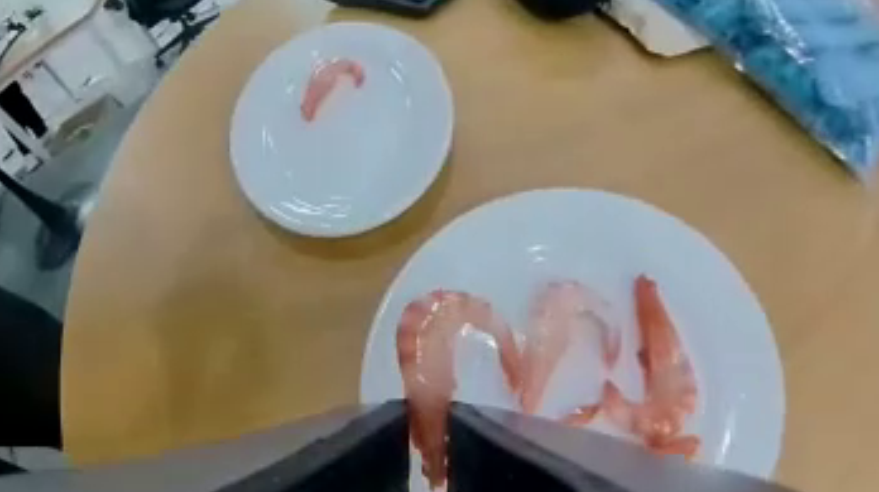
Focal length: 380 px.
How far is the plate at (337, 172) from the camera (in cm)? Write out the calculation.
Physical size ≈ 12.2 cm
Opposite edges: (237, 181), (443, 78)
Size in pixels = √((443 − 237)² + (181 − 78)²) = 230 px
Distance = focal length × physical size ÷ size in pixels = 380 × 12.2 ÷ 230 = 20.2 cm
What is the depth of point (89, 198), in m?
1.28
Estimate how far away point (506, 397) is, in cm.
13.2
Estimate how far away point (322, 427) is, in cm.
8.8
